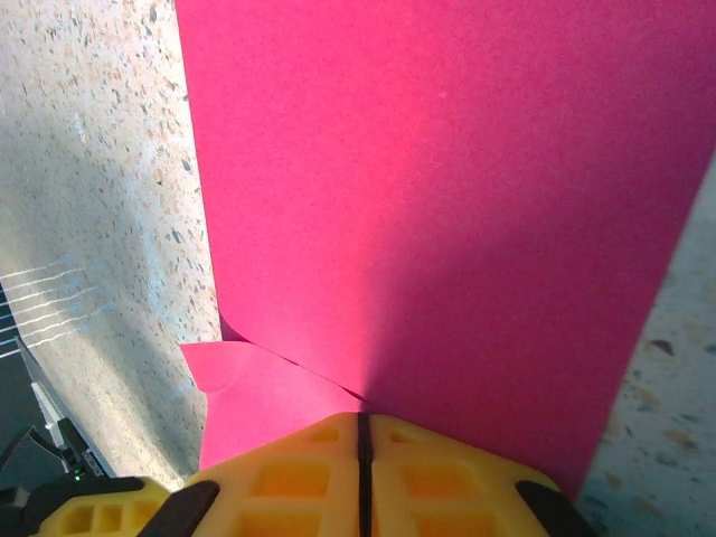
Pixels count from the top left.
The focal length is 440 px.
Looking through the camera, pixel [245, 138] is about 9.1 cm away.
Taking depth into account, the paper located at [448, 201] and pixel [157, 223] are 10.8 cm apart.
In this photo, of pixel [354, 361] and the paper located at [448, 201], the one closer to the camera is the paper located at [448, 201].
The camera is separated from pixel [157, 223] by 13.9 cm.
